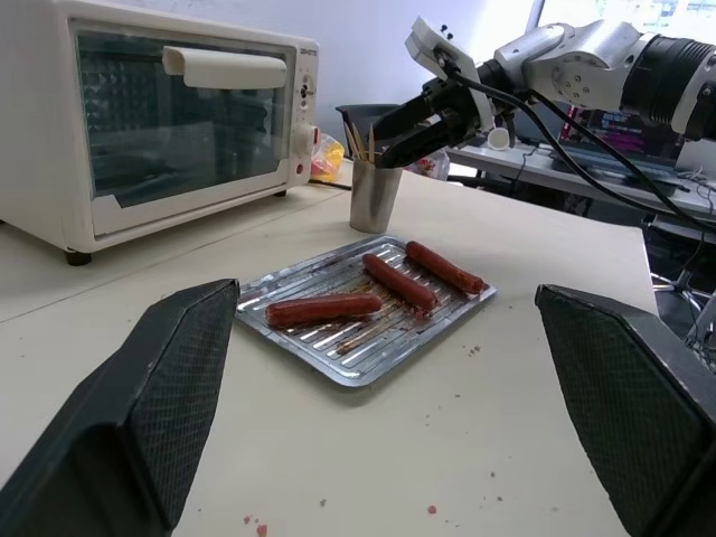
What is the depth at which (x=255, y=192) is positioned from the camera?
541 millimetres

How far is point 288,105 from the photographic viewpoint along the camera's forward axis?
54.2cm

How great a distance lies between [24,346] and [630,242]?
2.370ft

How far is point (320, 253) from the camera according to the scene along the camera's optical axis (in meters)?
0.467

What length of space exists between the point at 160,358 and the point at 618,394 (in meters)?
0.072

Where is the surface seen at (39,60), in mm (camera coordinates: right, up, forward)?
(-218, 144, 298)

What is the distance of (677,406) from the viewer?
6.0cm

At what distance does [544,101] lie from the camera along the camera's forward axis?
1.304ft

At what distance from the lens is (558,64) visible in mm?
365

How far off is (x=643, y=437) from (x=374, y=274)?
349mm

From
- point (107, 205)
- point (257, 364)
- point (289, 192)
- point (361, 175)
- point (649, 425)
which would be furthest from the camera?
point (289, 192)

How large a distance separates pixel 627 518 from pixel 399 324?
273mm

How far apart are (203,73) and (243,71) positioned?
51 millimetres

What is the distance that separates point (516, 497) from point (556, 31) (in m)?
0.373

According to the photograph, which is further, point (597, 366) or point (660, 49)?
point (660, 49)

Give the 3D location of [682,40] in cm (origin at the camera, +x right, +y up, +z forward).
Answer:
(24.4, 17.3, 32.8)

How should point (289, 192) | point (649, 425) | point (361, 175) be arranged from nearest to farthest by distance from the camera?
point (649, 425)
point (361, 175)
point (289, 192)

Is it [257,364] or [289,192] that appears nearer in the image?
[257,364]

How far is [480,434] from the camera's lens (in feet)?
0.826

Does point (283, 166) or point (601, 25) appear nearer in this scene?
point (601, 25)

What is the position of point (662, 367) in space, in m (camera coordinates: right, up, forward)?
(0.045, -0.014, 0.065)

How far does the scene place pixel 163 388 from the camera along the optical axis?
0.065 metres

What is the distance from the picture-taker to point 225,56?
0.389 meters
